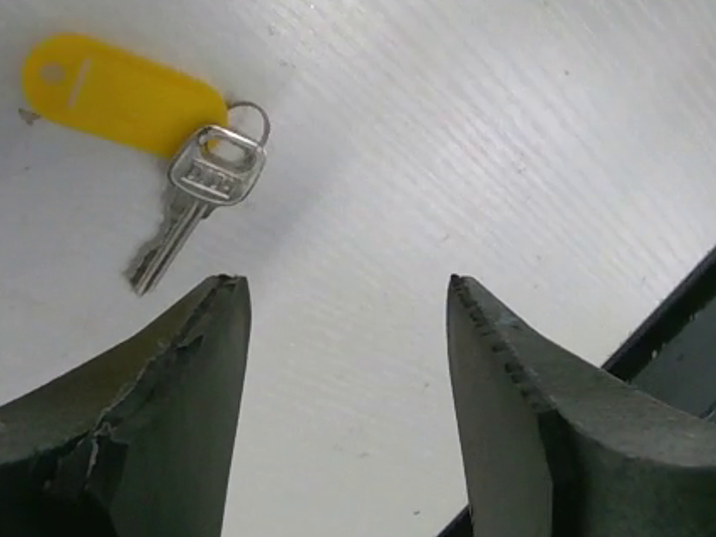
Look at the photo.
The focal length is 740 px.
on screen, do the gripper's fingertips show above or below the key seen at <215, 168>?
Below.

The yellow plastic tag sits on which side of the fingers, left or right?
Left.

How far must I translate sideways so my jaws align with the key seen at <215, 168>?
Left: 34 millimeters.

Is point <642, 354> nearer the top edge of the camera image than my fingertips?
No.

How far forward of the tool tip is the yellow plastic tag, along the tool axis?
~46 millimeters.

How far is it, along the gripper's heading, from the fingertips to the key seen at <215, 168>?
~46 millimeters.

